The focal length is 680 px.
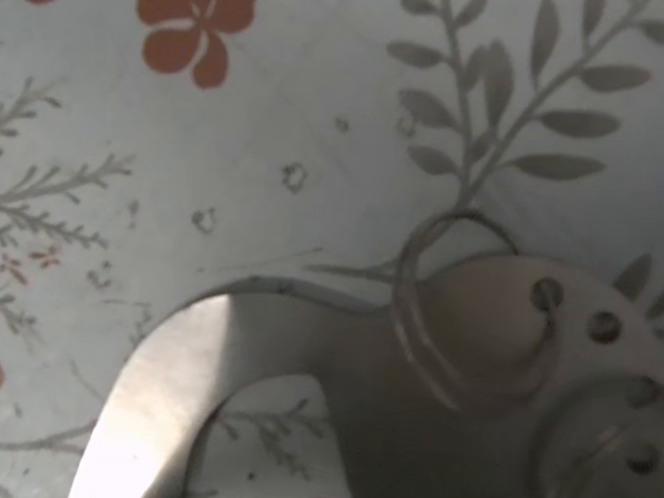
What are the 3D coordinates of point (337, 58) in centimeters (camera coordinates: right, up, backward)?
(0.1, 2.4, -9.4)

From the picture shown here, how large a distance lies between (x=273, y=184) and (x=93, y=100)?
0.093 feet

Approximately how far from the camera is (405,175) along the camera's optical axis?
9.3cm

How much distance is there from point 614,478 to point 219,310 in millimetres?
60

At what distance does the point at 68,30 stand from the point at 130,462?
60mm

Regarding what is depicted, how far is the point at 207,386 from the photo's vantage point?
0.332 ft

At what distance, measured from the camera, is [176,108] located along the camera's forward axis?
9.8 centimetres

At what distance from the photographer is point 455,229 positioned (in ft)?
0.305

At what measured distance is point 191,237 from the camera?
10.0 cm

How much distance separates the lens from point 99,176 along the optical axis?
0.332 ft

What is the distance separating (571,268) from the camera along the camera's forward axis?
0.091m

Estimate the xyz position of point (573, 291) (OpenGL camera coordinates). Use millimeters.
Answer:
(33, -5, -91)

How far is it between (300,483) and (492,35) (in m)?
0.065

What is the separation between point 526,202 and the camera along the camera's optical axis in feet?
0.298

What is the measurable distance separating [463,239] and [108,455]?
62mm

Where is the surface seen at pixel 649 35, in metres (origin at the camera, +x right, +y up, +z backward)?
(0.041, 0.025, -0.086)

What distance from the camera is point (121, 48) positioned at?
0.099m

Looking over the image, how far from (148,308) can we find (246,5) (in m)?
0.043
